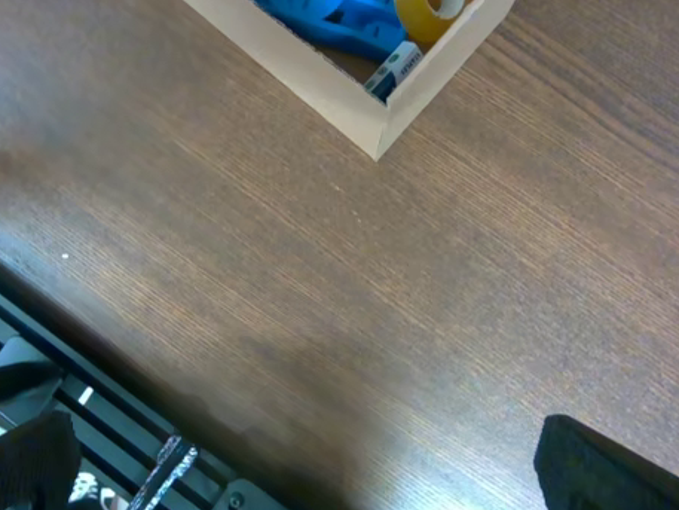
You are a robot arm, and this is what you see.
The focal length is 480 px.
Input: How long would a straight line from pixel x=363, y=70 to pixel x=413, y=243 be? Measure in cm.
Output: about 12.4 cm
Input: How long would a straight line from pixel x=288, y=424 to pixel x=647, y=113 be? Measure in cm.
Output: about 31.6 cm
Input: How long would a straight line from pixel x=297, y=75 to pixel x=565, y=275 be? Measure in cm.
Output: about 21.5 cm
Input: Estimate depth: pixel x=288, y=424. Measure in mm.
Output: about 322 mm
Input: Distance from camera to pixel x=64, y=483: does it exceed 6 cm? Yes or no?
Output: yes
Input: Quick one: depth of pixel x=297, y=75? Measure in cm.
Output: about 29.1 cm
